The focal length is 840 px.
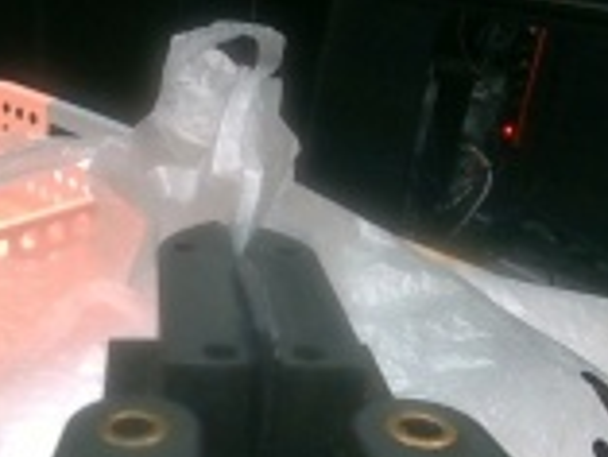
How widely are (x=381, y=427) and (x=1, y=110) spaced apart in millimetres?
537

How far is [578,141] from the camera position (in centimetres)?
195.7

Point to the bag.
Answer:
(207,98)

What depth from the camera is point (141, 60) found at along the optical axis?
1528 millimetres

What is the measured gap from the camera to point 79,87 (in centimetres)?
154.2

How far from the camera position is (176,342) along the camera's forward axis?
81mm

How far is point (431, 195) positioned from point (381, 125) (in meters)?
0.363

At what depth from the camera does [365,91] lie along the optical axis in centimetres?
164.5

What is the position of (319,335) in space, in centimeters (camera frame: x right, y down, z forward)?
(0.1, 1.1, 8.4)

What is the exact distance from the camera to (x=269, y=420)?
7.9cm

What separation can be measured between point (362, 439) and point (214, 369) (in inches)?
0.61

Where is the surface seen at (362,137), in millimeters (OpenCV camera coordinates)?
(104, -174, 1686)

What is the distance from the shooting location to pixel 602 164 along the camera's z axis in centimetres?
191.2

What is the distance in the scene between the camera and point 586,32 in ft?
3.509
